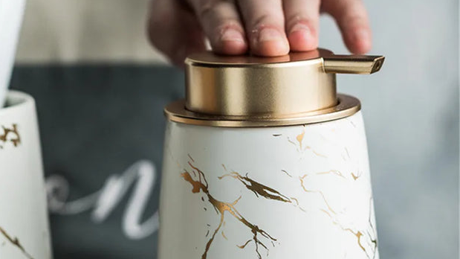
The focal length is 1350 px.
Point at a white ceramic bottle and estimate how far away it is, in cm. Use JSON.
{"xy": [267, 219], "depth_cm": 53.2}
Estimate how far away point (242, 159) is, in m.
0.529
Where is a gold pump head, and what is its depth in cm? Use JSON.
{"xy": [267, 88], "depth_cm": 52.7}
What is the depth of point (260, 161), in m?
0.528
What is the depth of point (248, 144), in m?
0.528
